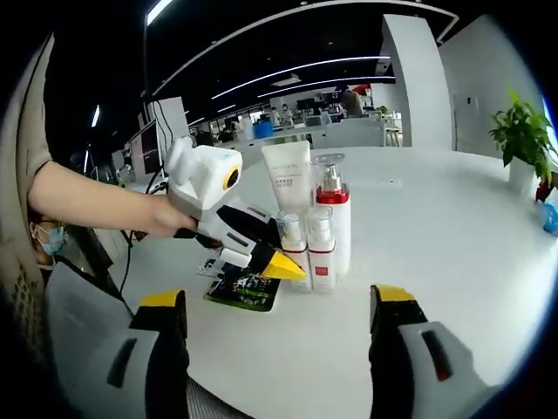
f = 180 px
| the spot at pixel (x=401, y=188) depth estimate | 43cm |
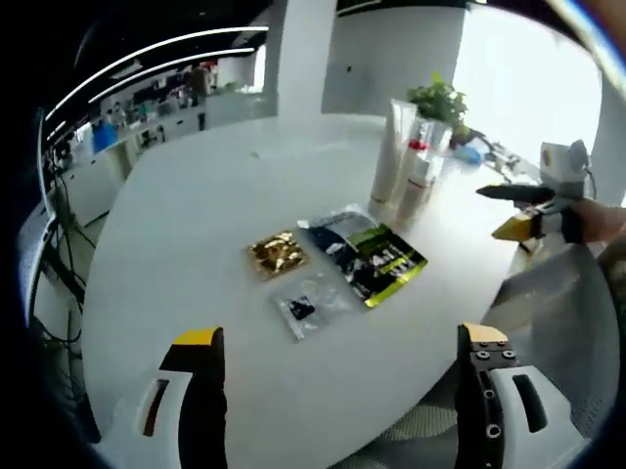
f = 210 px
| the spot at pixel (x=201, y=344) depth estimate | 8cm |
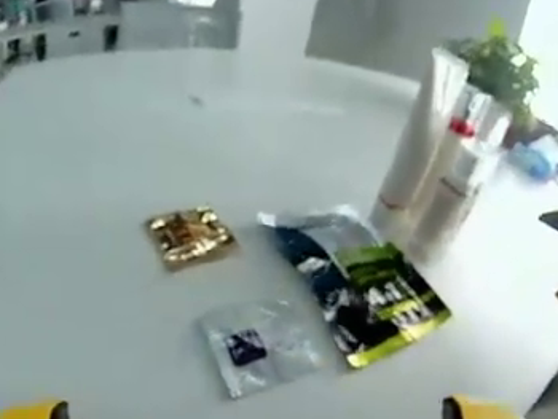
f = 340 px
| the spot at pixel (x=498, y=351) depth estimate | 24cm |
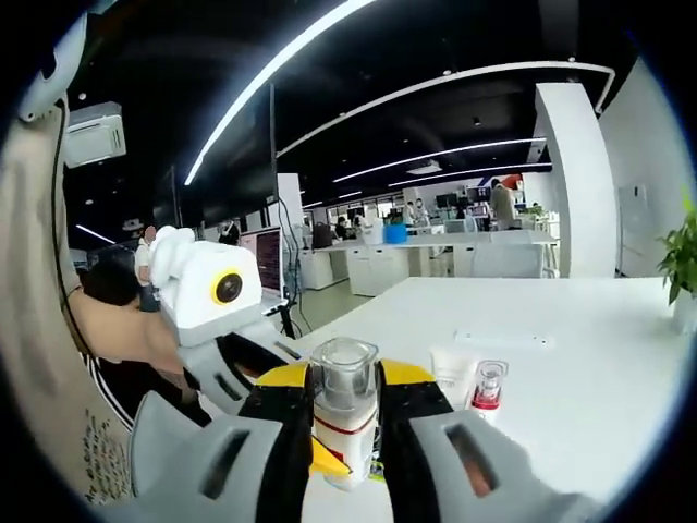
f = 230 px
| the spot at pixel (x=417, y=294) depth estimate | 97cm |
